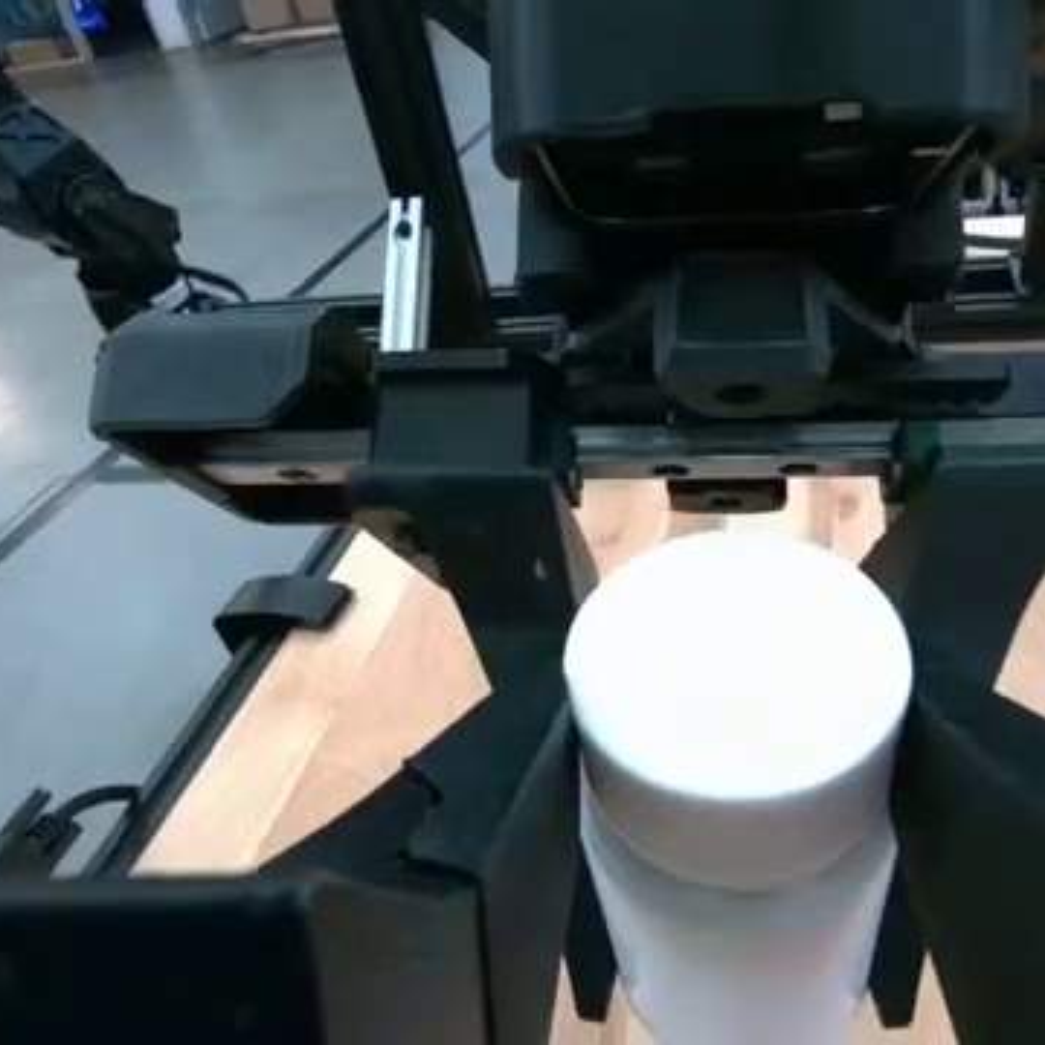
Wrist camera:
> What width must the gripper clear to close on the round white cap?
1.3 inches
